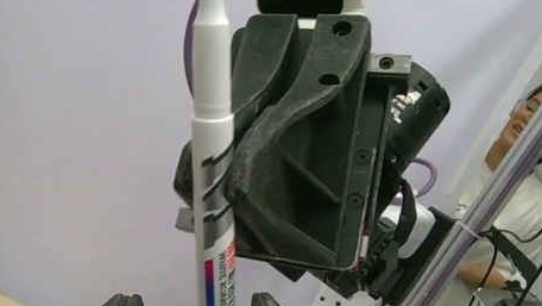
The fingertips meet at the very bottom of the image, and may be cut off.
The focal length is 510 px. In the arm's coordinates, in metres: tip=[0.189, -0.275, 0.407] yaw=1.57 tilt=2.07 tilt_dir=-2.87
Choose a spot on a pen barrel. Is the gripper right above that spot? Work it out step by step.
Pen barrel: pixel (212, 130)
Going straight down, the gripper lands at: (195, 301)
Offset right in the image ~ -0.018 m (measured parallel to the ground, though from here the point appears right of the landing spot)
Offset up in the image ~ -0.015 m (measured parallel to the ground, though from here the point appears above the landing spot)
Image right, in the arm's axes = (cos(yaw), sin(yaw)) = (cos(1.57), sin(1.57)) = (0.001, 1.000)
Image up, in the arm's axes = (-sin(yaw), cos(yaw)) = (-1.000, 0.001)
Move = offset right * image right + offset up * image up = -0.018 * (0.001, 1.000) + (-0.015) * (-1.000, 0.001) = (0.015, -0.018) m
Goal = tip + move = (0.189, -0.275) + (0.015, -0.018) = (0.204, -0.293) m
Length of the move = sqrt(0.015**2 + (-0.018)**2) = 0.023 m
Lined up (within 0.02 m)? 0.023 >= 0.02, so no
